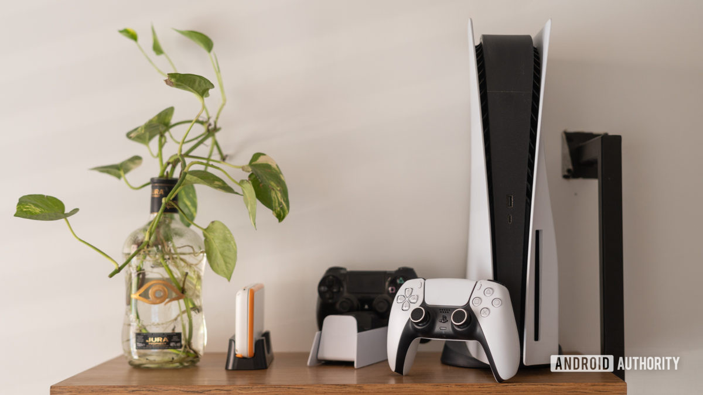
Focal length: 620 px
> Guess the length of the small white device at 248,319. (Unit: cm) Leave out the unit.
8.8
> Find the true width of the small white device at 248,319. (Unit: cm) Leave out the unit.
3.4
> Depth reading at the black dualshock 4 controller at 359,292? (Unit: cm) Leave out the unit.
79.7
